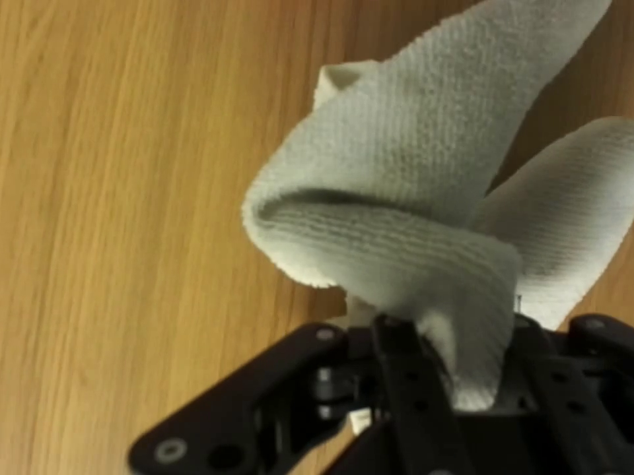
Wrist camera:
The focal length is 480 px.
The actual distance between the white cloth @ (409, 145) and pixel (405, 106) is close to 10 mm.
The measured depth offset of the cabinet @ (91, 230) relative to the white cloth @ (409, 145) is 82 mm.
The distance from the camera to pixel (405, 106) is 122 mm.
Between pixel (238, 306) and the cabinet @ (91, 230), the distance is 70 mm.
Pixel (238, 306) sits 211 mm from the camera.
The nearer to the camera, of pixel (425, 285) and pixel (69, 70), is pixel (425, 285).
